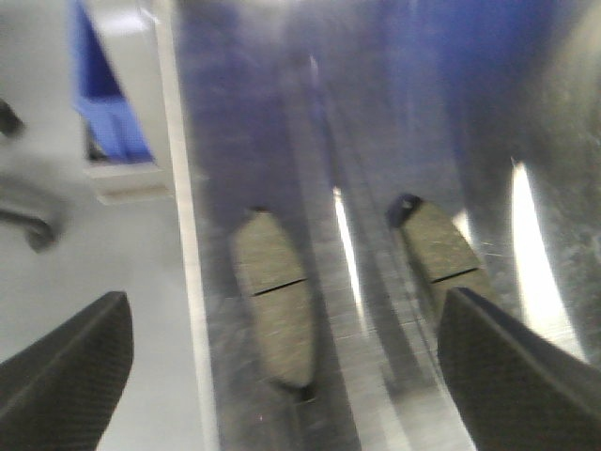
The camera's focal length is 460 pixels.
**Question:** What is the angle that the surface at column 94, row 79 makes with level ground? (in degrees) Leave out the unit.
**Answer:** 79

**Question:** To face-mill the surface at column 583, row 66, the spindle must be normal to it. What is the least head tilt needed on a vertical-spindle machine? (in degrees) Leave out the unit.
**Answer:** 0

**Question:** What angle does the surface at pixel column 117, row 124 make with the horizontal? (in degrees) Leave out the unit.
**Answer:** 87

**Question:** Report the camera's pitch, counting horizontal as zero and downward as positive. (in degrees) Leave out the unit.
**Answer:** 68

